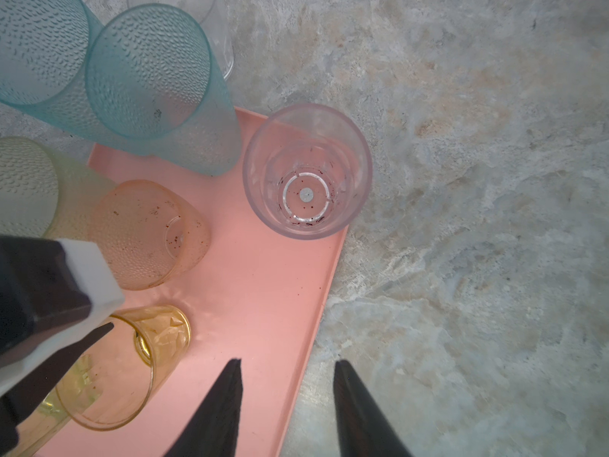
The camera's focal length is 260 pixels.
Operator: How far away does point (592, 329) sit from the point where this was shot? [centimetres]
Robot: 24.7 cm or so.
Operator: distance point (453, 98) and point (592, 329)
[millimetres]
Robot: They're about 233 mm apart.
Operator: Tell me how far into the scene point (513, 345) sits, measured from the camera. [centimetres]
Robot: Looks like 24.7 cm.
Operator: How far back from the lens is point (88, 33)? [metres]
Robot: The camera is 0.147 m from point (88, 33).
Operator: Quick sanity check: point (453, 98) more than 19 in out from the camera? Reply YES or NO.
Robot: NO
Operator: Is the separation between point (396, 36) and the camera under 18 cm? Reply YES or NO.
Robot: NO
